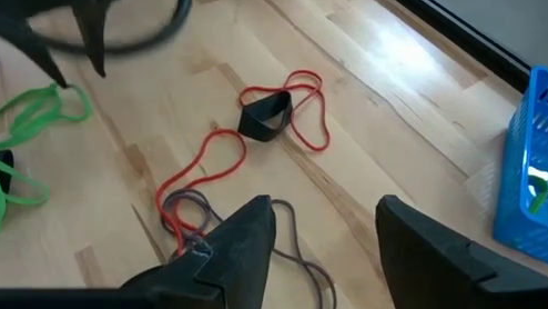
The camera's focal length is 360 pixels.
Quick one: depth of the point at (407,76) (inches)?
13.8in
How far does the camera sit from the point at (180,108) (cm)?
31.7cm
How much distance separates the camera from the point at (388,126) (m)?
0.312m
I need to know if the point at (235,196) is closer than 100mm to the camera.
No
